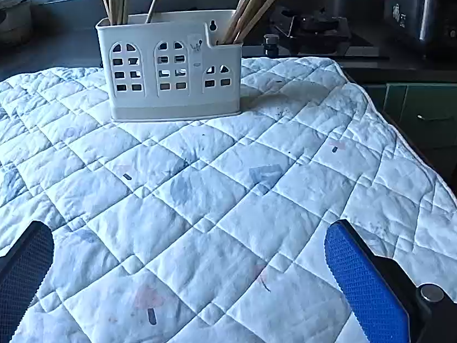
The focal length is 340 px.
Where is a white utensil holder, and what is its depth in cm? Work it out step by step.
Location: (167, 69)
Edges: (104, 70), (240, 63)
Apparent size = √((240 - 104)² + (70 - 63)²) = 136 px
Physical size ≈ 18.7 cm
Distance = focal length × physical size / apparent size = 340 × 18.7 / 136 = 46.8 cm
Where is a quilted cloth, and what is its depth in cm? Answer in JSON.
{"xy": [188, 329], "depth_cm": 21.3}
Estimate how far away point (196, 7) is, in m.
1.142
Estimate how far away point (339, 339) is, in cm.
19.0
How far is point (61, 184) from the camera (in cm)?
36.6
